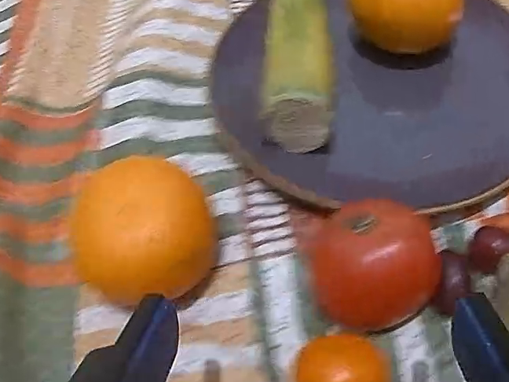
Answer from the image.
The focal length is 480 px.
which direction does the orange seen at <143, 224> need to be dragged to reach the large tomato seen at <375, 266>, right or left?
right

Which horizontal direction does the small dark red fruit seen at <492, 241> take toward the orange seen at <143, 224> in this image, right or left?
left

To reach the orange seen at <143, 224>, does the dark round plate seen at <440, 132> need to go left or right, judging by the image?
left

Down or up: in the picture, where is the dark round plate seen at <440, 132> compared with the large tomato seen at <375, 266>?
up

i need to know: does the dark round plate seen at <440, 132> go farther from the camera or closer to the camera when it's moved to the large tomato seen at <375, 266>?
closer

